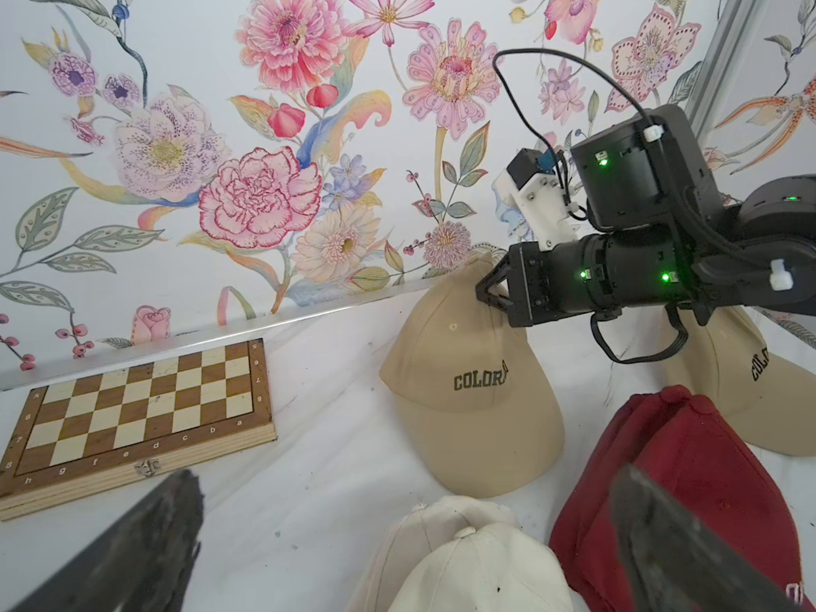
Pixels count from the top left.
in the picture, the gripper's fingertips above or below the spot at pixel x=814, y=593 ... Above
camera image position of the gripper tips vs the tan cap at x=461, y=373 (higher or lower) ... Lower
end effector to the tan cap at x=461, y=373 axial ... 26.8 centimetres
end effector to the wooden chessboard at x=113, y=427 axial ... 23.5 centimetres
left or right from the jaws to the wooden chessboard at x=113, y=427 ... Left
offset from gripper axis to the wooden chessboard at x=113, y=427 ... Left: 29.1 centimetres and down: 23.9 centimetres
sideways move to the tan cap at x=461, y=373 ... Right: 5.4 centimetres
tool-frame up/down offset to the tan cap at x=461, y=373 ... Down: 20.4 centimetres
